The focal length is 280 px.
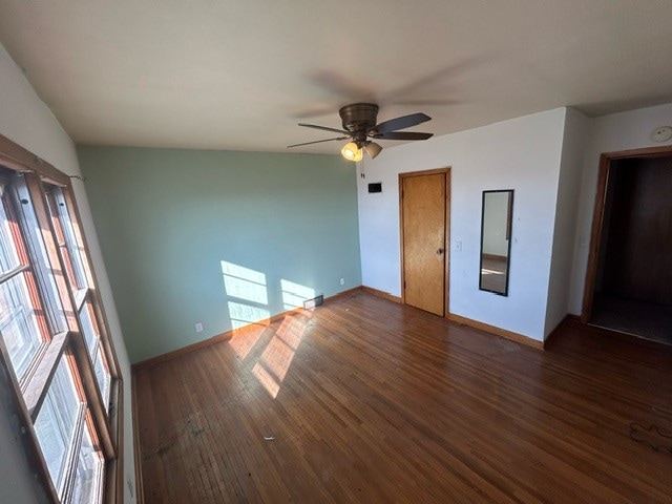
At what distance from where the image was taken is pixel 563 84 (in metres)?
1.96

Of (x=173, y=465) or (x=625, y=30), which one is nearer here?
(x=625, y=30)

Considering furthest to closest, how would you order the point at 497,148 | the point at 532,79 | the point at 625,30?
the point at 497,148 > the point at 532,79 > the point at 625,30

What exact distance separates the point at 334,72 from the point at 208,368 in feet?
10.3

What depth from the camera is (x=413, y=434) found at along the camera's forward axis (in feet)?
7.00

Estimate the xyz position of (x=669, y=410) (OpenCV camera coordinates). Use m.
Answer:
(2.59, 1.23, 2.18)

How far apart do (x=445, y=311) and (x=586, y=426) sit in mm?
1906

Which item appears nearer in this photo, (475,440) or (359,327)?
(475,440)

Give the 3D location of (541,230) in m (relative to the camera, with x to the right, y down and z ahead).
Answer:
(2.11, -0.22, 2.88)

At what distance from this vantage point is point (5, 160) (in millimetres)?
962

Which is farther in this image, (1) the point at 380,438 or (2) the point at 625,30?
(1) the point at 380,438

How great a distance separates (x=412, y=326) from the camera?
12.4ft

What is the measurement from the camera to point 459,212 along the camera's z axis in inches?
138

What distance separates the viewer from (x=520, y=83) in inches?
74.5

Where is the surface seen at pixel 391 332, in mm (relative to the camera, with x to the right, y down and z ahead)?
(717, 1045, 3648)

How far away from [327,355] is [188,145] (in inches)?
110

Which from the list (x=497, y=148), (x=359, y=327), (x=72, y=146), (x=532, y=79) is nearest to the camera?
(x=532, y=79)

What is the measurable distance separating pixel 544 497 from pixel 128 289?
12.8 feet

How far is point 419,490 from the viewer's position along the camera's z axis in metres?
1.74

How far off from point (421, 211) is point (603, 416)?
8.82ft

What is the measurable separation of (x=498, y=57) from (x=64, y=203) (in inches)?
111

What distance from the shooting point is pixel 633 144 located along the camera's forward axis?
290 cm

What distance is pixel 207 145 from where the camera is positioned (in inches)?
124
